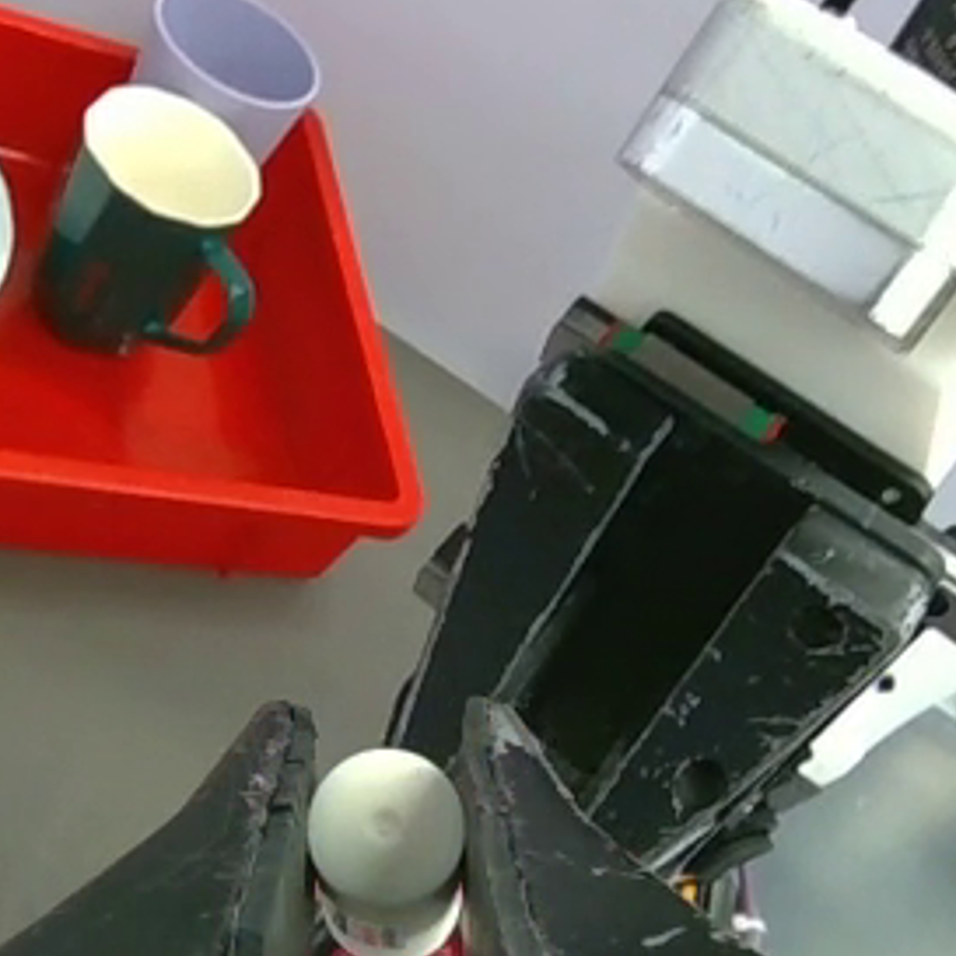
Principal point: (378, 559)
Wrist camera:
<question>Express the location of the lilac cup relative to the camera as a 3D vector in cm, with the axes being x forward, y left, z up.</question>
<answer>(69.6, 7.8, 25.9)</answer>
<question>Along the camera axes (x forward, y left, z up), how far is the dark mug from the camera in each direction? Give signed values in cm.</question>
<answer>(60.7, 9.6, 16.5)</answer>
